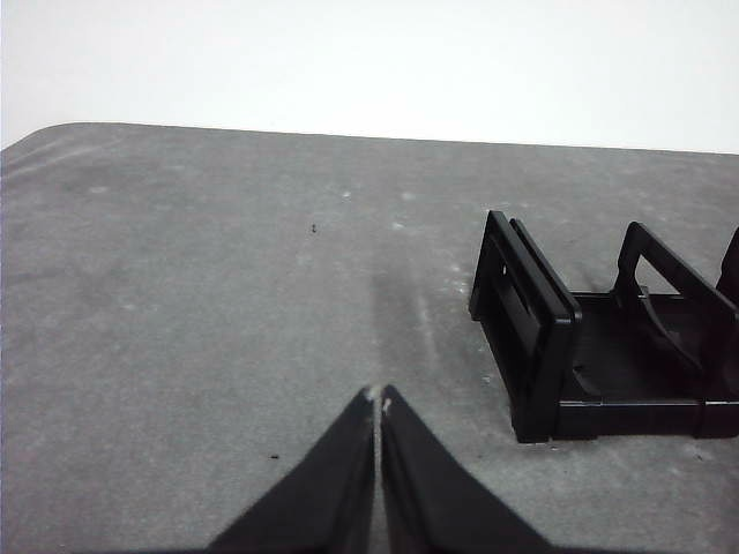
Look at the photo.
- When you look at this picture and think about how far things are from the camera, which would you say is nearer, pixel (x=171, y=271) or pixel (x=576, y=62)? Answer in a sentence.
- Pixel (x=171, y=271) is closer to the camera.
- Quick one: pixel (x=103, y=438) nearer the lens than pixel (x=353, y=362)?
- yes
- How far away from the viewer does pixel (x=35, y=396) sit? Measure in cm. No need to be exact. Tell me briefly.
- Close to 28 cm.
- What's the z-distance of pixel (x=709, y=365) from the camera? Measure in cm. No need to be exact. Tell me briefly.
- About 28 cm from the camera.
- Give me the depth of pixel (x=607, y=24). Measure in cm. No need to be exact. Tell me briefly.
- Approximately 67 cm.
